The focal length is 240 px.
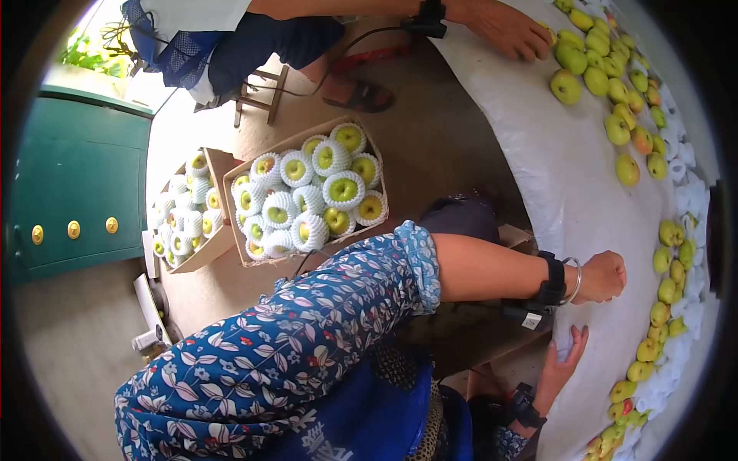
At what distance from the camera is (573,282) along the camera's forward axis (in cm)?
17.3

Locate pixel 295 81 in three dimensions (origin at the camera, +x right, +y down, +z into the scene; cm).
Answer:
(-28.2, -62.3, 74.9)

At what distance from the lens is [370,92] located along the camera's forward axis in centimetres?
66.2

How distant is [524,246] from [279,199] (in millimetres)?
549

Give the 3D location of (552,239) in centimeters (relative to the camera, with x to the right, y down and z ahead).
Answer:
(27.5, 0.2, 27.0)

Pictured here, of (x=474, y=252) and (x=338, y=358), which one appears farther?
(x=474, y=252)

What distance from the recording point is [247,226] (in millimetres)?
530

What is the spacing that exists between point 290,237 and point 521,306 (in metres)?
0.456

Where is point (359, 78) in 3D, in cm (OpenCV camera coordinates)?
(-2.3, -53.7, 66.1)

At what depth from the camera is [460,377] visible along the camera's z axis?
0.676m

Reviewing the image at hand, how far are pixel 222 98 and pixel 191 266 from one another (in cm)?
63.2

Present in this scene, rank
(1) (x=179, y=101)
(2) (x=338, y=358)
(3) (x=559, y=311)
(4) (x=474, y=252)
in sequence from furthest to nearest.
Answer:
(1) (x=179, y=101)
(3) (x=559, y=311)
(4) (x=474, y=252)
(2) (x=338, y=358)

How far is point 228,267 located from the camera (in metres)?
0.867

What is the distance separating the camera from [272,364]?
97mm

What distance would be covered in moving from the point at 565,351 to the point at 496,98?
1.452ft

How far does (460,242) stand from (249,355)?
0.662ft

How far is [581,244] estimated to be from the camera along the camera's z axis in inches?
10.27

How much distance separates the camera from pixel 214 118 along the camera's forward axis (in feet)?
2.431

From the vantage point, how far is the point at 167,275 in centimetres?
97.9

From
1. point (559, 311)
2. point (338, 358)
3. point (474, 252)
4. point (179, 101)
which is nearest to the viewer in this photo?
point (338, 358)

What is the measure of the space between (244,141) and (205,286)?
70.9 cm
